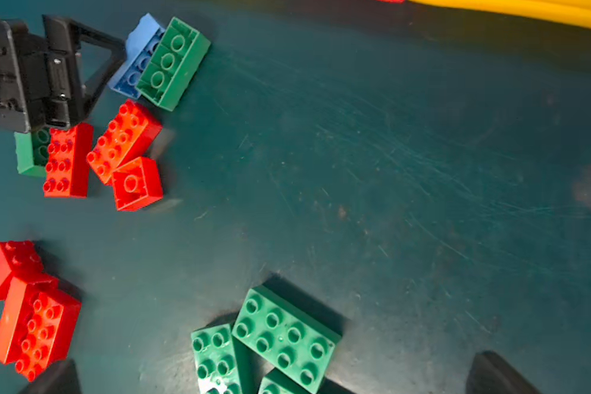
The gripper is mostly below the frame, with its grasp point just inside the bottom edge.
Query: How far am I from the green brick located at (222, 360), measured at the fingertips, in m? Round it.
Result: 0.18 metres
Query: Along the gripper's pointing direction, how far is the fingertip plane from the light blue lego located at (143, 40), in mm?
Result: 268 millimetres
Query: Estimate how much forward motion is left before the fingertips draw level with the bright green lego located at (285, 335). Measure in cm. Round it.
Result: 11 centimetres
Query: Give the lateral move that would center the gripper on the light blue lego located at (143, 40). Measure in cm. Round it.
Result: left: 9 centimetres
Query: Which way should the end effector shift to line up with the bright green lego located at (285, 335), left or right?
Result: right
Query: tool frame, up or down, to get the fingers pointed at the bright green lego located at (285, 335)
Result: down
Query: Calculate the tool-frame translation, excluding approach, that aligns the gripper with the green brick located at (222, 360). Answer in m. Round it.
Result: left: 0.02 metres / down: 0.14 metres
